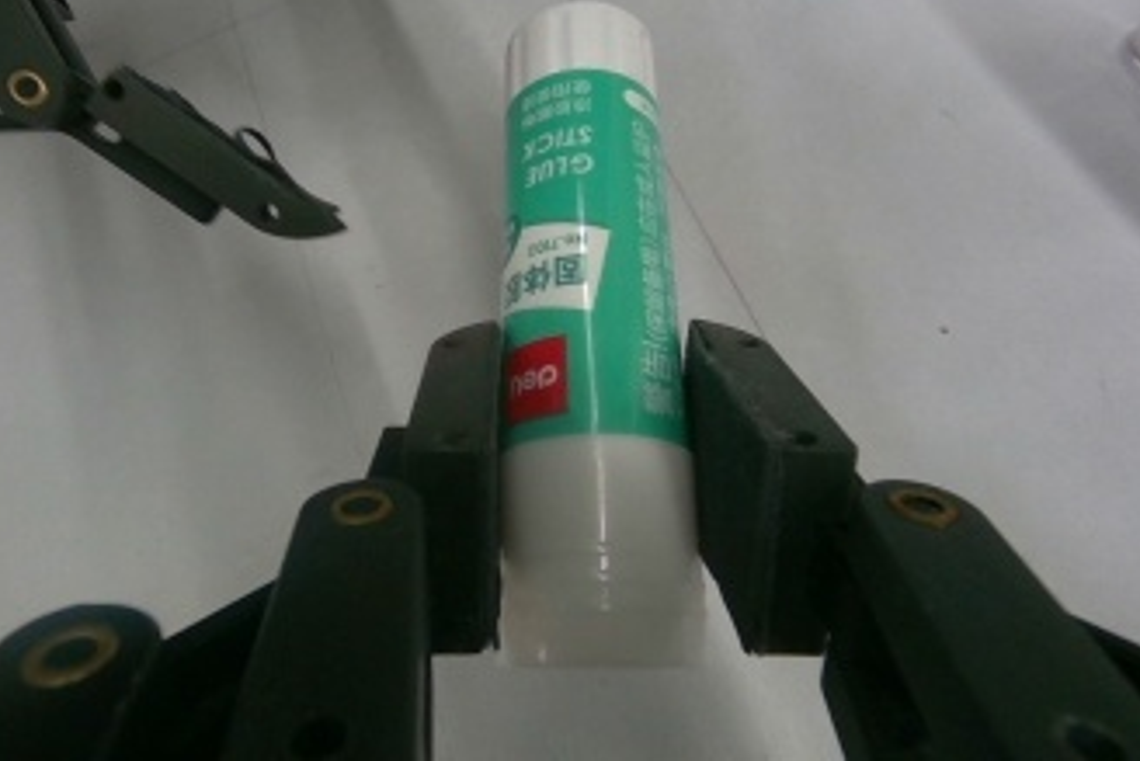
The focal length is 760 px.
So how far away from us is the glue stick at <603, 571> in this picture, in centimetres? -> 7.7 centimetres
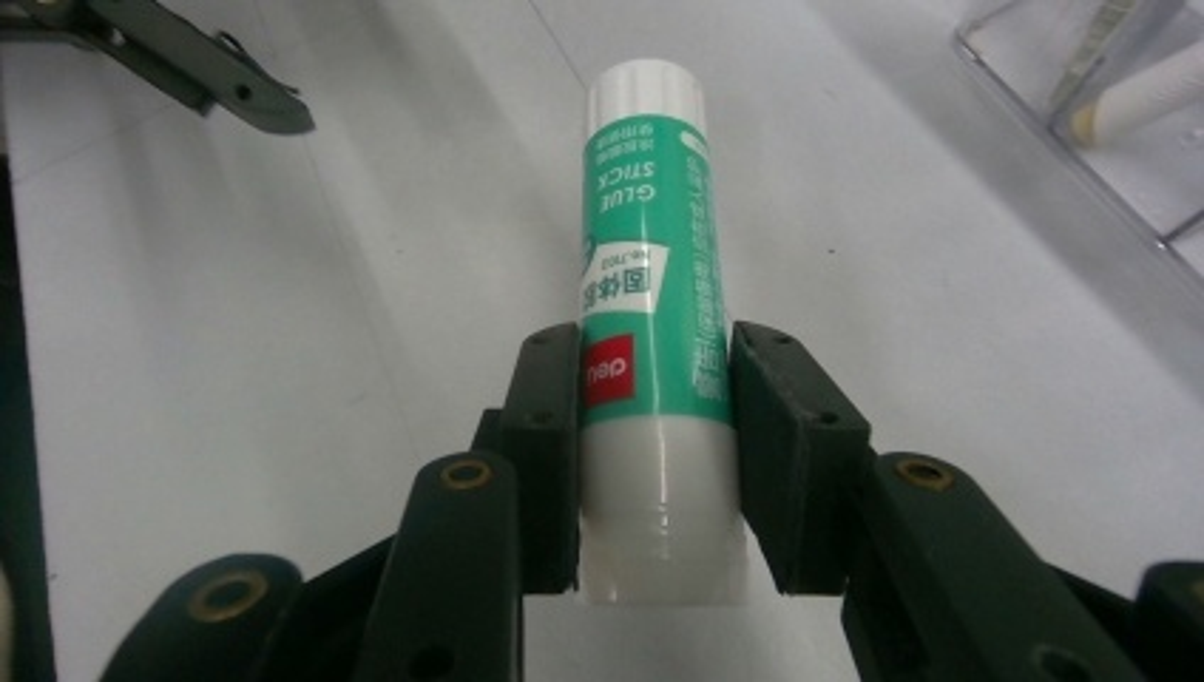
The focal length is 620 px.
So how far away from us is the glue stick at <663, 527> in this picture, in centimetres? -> 7.8 centimetres
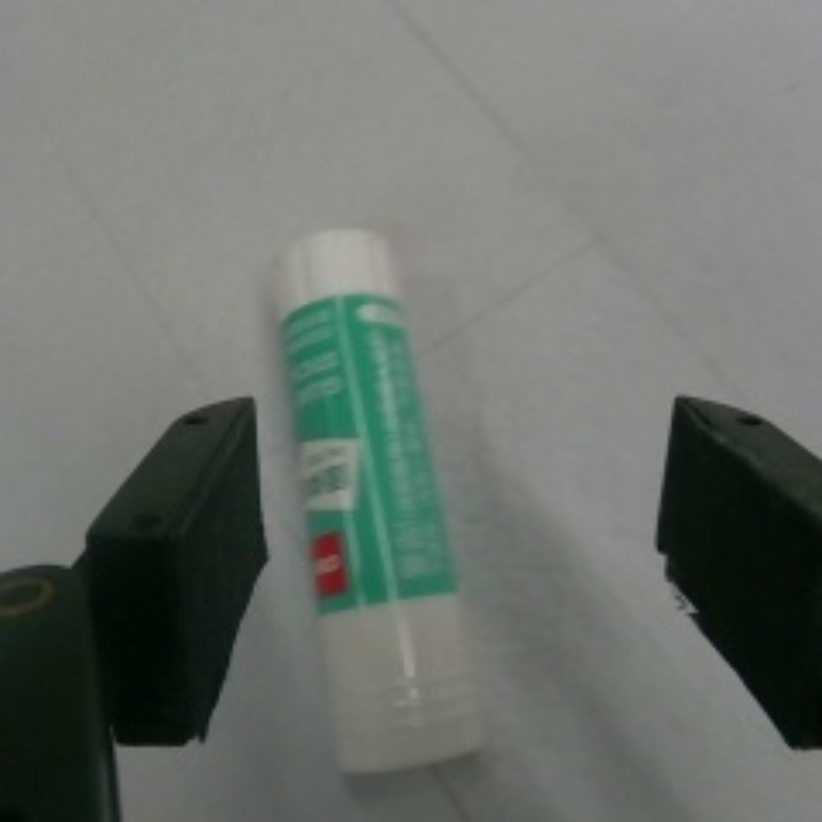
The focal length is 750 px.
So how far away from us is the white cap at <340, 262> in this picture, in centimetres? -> 14.2 centimetres
